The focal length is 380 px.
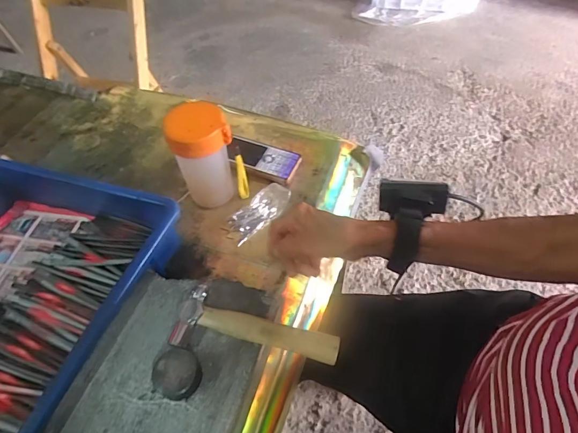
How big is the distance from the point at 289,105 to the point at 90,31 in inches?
42.20

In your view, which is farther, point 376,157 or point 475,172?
point 475,172

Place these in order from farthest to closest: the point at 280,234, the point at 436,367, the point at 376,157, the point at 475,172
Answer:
the point at 475,172 > the point at 376,157 > the point at 436,367 > the point at 280,234

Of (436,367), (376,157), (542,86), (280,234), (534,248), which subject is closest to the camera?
(534,248)

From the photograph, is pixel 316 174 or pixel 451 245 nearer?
pixel 451 245

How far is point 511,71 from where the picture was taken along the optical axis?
1.583 meters

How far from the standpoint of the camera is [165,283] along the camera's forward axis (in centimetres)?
39.1

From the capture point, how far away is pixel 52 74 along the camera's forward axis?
113.9 centimetres

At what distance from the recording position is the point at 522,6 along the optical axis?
1920 millimetres

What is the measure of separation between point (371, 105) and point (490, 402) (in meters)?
1.337

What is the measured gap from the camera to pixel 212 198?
51.3cm

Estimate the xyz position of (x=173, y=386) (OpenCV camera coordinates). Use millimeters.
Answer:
(-94, 139, 308)

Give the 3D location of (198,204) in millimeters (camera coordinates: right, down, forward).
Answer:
(-126, -17, 520)

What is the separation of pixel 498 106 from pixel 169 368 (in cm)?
155.7

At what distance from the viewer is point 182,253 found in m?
0.477

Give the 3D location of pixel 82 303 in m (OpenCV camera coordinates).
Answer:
(-0.218, 0.092, 0.399)

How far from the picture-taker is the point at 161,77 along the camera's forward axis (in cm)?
165.4

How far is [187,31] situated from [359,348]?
1.852 meters

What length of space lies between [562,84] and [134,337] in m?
1.818

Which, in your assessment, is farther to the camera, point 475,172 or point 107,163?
point 475,172

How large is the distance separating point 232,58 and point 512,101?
1.192 meters

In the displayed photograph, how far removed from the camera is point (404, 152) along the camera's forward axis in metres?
1.332

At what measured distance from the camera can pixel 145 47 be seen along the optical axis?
1.040 m
